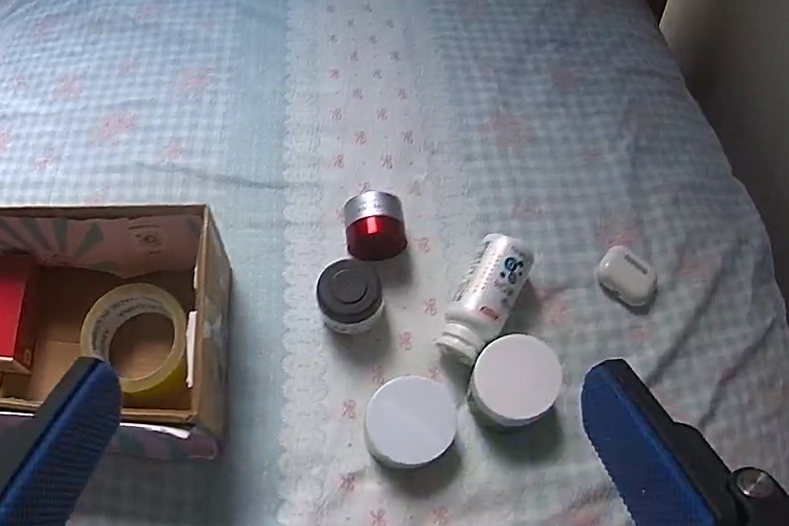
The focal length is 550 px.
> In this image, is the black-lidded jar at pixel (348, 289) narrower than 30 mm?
No
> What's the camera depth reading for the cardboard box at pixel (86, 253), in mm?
452 mm
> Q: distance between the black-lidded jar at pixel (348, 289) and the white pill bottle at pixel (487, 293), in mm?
111 mm
